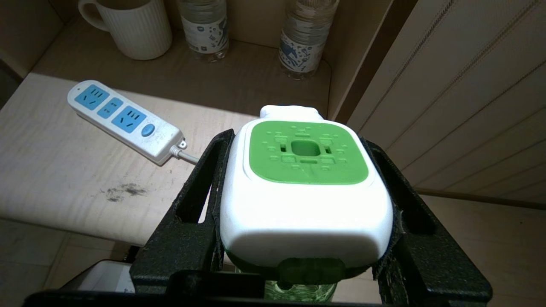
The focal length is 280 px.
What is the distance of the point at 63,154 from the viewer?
37.3 cm

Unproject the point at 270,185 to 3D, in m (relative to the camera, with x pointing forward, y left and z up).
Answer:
(0.075, 0.001, -0.008)

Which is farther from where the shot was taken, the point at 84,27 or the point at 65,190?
the point at 84,27

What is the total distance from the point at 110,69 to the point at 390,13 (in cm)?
41.7

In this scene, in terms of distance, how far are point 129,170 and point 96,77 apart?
0.579 ft

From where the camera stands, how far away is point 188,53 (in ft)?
1.52

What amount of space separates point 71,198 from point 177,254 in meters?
0.36

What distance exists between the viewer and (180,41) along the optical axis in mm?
473

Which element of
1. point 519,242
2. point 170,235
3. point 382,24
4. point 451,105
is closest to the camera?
point 170,235

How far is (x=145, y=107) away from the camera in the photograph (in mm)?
411

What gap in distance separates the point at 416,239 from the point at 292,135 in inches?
1.88

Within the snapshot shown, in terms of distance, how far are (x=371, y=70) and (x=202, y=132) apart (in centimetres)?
24.3

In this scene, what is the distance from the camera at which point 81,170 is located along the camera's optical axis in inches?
14.31

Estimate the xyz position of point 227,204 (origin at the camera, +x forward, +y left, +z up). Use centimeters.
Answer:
(7.5, 1.3, -1.3)

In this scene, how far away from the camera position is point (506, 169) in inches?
34.22

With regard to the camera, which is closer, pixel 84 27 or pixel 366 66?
pixel 366 66

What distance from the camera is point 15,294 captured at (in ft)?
3.10

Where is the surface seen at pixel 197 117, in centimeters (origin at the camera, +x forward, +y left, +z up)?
(41.1, 11.3, 5.6)

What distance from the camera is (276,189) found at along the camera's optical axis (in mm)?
74

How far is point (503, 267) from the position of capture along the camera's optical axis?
1111 mm

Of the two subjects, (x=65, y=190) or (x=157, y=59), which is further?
(x=157, y=59)

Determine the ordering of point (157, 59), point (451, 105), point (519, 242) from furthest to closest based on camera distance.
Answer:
point (519, 242) → point (451, 105) → point (157, 59)

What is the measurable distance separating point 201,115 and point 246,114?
0.07m
